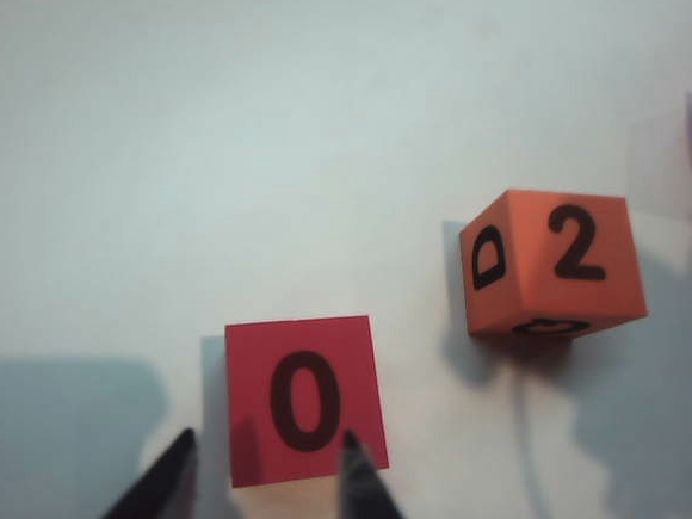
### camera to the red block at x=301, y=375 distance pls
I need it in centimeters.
About 18.1 cm.

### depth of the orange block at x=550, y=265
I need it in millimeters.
About 209 mm.

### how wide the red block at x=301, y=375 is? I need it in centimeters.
About 4.9 cm.

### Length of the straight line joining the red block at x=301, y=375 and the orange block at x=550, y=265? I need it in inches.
About 4.1 in.

